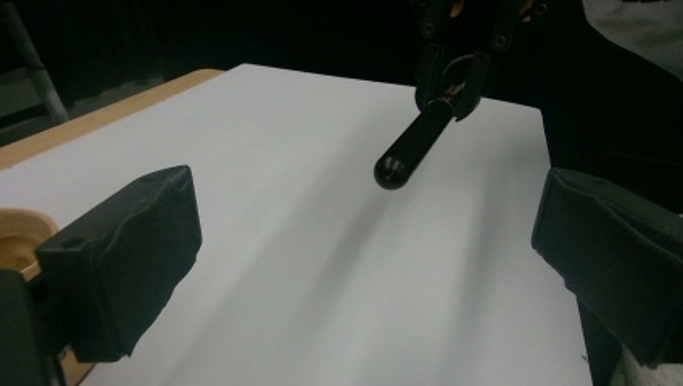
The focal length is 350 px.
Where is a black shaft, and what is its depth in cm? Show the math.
Location: (400, 161)
Edges: (402, 134), (424, 153)
Size in pixels = √((424 − 402)² + (153 − 134)²) = 29 px
Physical size ≈ 1.4 cm
Depth = focal length × physical size / size in pixels = 350 × 1.4 / 29 = 16.9 cm
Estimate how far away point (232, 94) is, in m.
0.533
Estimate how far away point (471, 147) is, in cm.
40.0
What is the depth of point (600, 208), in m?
0.070
